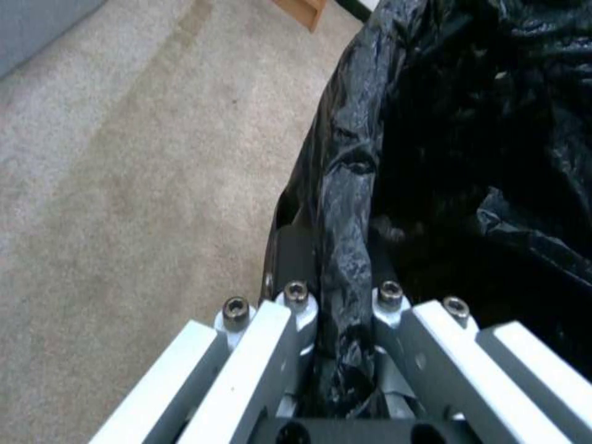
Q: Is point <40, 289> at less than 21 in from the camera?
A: yes
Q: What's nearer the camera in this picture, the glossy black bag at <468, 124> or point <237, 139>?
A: the glossy black bag at <468, 124>
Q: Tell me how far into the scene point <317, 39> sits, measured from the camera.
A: 38.7 in
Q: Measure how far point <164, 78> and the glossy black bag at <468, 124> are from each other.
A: 22.0 in
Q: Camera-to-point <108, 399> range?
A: 12.9 in
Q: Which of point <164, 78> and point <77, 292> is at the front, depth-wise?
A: point <77, 292>
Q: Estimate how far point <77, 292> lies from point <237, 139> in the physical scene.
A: 13.3 in
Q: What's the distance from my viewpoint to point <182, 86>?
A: 23.4 in
